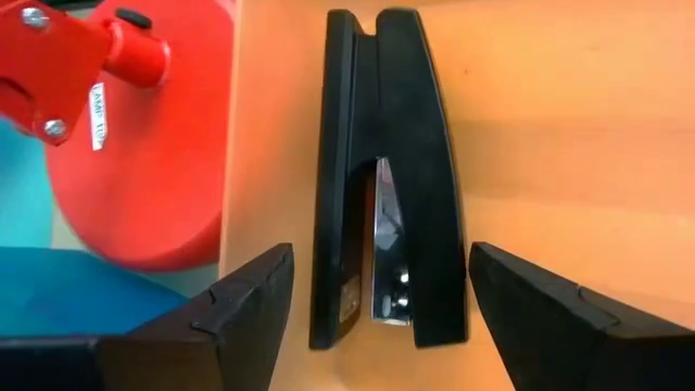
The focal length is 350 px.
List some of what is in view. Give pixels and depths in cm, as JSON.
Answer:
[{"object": "orange bin", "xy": [565, 129], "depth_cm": 12.5}, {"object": "long black stapler", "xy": [396, 163], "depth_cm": 11.6}]

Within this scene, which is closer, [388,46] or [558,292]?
[558,292]

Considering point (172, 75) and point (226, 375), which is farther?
point (172, 75)

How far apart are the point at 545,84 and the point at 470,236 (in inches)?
2.45

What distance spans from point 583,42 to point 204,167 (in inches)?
6.09

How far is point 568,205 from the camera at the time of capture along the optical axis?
4.87 inches

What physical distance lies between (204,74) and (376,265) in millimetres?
111

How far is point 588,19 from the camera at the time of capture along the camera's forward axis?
12.4cm

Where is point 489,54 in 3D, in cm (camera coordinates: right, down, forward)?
(5.2, -5.5, 13.5)

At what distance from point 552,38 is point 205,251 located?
0.548ft

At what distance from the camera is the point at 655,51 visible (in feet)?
0.383

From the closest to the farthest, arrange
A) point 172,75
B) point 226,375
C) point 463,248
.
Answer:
point 226,375 → point 463,248 → point 172,75

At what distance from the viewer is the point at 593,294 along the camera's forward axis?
0.071 meters

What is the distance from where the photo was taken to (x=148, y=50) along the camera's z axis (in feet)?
0.505

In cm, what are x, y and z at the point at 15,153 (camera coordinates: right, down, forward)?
(-19.9, -2.5, 20.5)

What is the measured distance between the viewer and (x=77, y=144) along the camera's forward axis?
18.2cm

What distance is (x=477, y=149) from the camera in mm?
135

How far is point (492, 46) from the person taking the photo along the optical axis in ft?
0.441
